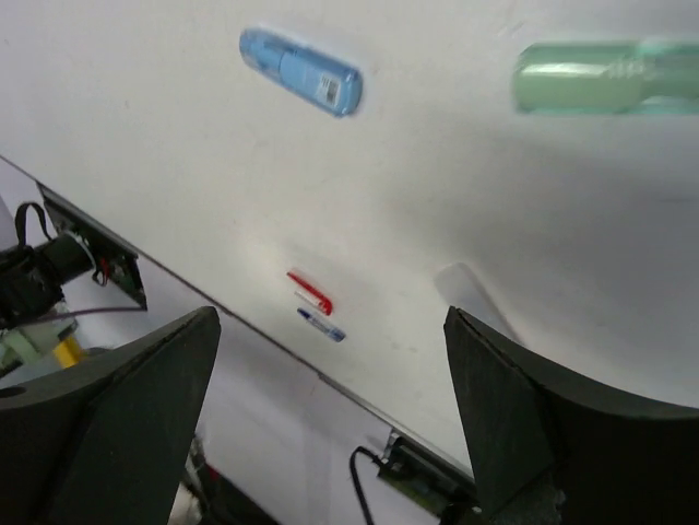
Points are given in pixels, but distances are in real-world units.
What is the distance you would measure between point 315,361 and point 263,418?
22.2 cm

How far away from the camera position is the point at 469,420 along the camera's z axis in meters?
0.121

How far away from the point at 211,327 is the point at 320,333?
26.1 cm

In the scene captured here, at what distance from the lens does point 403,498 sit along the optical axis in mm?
485

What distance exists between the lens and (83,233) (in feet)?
1.958

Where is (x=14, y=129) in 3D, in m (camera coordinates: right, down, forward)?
(-0.452, -0.188, 0.571)

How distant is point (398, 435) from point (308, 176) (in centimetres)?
26.6

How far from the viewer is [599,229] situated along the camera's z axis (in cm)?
20.5

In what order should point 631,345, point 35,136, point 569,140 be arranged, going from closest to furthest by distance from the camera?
1. point 569,140
2. point 631,345
3. point 35,136

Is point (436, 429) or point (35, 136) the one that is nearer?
point (436, 429)

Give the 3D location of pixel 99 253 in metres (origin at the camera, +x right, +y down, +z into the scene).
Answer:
(-0.352, -0.022, 0.598)

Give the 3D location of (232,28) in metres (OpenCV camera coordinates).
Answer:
(-0.075, -0.152, 0.269)

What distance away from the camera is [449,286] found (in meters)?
0.275

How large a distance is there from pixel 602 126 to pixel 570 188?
3.1 cm

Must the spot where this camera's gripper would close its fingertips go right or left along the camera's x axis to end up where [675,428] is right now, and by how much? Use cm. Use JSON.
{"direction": "right", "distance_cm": 4.1}

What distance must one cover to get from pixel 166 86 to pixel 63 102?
19.8 cm

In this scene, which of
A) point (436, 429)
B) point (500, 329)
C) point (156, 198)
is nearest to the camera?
point (500, 329)

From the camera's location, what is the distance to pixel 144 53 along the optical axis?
13.04 inches

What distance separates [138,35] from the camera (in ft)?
1.064

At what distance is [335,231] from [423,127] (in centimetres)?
10.9

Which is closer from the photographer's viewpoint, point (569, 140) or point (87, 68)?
point (569, 140)

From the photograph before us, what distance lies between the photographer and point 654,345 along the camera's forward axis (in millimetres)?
219

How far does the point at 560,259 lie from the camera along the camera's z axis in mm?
225

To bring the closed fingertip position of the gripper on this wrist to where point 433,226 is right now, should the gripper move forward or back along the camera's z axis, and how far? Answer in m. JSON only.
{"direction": "forward", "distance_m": 0.112}

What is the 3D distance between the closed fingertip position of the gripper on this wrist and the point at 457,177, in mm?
126

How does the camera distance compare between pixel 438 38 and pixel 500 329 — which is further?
pixel 500 329

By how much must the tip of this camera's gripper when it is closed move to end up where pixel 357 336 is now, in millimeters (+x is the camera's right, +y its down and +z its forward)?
(13, 41, 218)
